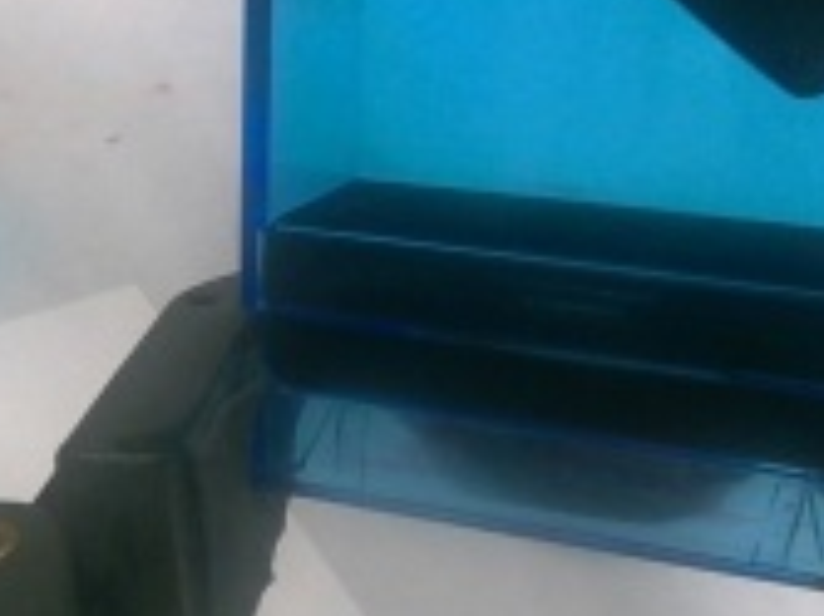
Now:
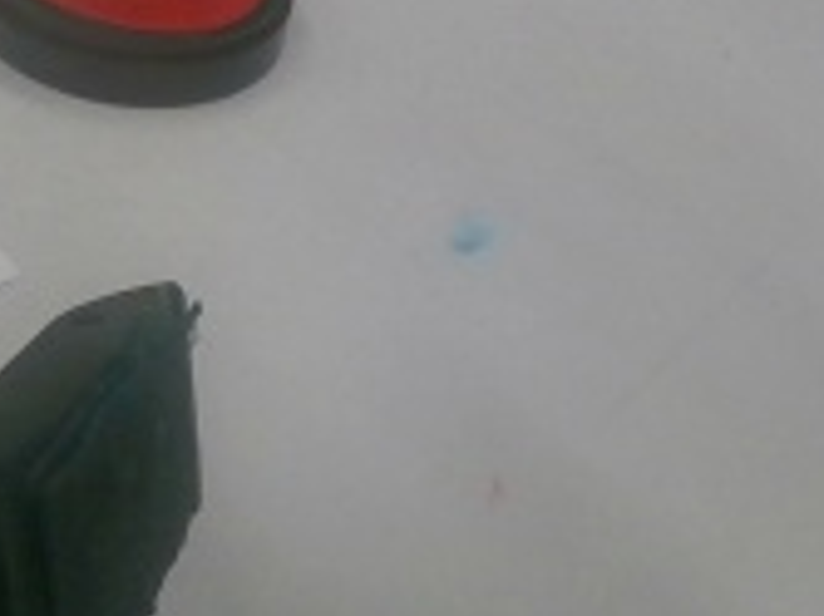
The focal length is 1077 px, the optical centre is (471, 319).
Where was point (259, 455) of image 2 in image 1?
out of view
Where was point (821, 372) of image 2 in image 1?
out of view
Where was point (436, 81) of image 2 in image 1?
out of view
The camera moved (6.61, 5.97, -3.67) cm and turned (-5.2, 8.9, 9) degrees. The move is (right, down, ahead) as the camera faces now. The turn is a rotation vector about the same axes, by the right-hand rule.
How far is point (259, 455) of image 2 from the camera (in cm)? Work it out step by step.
Match in image 1: out of view, so can't triangulate
Depth: about 17.3 cm
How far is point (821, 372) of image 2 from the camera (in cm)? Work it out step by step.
Match in image 1: out of view, so can't triangulate
Depth: about 22.6 cm
